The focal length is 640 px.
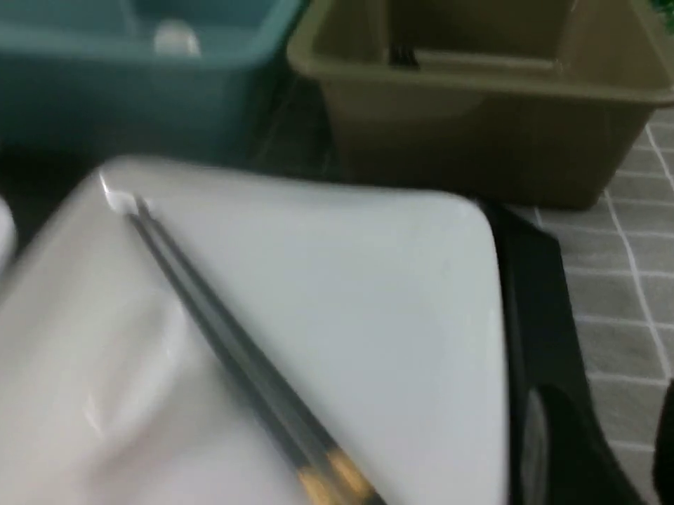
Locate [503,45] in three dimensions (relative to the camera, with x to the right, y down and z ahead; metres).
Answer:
(0.148, -0.184, 0.563)

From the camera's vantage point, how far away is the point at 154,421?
0.285 metres

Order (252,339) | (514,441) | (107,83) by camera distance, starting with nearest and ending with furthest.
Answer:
(514,441)
(252,339)
(107,83)

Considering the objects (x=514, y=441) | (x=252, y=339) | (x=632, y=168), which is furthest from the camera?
(x=632, y=168)

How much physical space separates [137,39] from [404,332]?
44.1 cm

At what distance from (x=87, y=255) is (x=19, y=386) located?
91mm

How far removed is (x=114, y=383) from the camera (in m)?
0.302

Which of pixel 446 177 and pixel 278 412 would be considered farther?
pixel 446 177

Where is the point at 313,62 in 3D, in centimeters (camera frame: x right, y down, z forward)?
(-1.3, -10.8, 36.4)

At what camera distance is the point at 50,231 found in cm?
37.6

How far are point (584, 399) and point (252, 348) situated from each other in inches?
6.07

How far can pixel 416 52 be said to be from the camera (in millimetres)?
591

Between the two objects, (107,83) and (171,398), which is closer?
(171,398)

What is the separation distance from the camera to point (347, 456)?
0.260 metres

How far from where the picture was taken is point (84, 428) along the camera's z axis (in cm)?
28.4

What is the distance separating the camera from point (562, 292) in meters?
0.302

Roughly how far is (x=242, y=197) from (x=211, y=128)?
4.7 centimetres

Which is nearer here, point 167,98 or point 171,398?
point 171,398

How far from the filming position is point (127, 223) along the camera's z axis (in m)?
0.394

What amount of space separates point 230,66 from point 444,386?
21.5 centimetres

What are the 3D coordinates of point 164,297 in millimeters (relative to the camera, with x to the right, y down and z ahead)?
(-91, 24, 347)

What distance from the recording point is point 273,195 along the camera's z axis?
39.9 cm

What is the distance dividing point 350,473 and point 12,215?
0.899 ft
